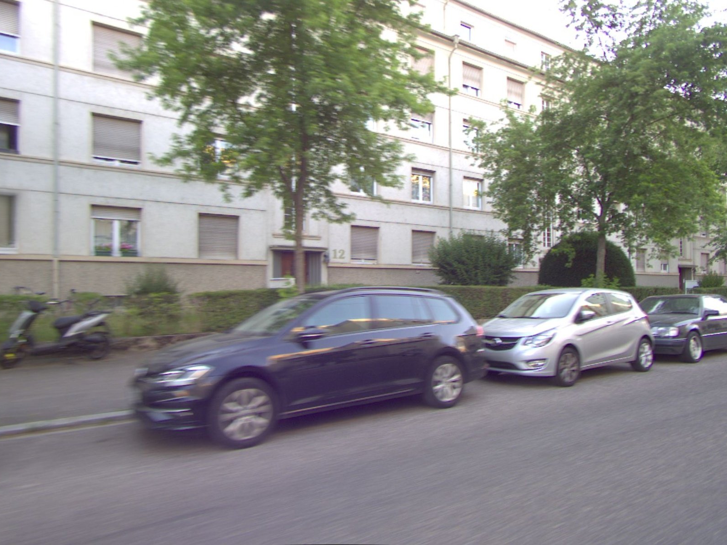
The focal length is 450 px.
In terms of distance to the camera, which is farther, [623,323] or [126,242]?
[126,242]

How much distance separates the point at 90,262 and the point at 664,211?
1850 centimetres

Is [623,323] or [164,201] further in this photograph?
[164,201]

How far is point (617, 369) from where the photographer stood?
813 cm

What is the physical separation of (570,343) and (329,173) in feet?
22.1

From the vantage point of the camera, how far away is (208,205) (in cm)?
1683

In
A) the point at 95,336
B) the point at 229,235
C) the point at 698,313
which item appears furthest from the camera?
the point at 229,235

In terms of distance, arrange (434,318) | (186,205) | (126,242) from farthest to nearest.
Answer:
(186,205)
(126,242)
(434,318)

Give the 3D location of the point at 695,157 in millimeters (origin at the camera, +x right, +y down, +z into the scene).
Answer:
(12371, -4123, 17485)

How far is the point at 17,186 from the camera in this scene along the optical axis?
1350cm

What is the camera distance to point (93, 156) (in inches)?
587

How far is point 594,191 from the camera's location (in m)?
17.9

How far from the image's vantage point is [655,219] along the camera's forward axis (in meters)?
14.4

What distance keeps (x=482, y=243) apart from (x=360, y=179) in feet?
28.6

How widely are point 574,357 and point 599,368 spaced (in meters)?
1.35

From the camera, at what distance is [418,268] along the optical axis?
22.6 metres

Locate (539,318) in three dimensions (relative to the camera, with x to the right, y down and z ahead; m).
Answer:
(2.74, 0.68, 7.16)

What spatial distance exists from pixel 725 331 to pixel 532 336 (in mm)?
6523

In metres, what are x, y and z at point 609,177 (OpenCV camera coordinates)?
(8.24, -3.07, 15.59)

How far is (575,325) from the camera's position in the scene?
23.5 ft

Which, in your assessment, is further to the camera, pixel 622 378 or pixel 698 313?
pixel 698 313

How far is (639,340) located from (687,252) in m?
38.1

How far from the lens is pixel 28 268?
44.7ft
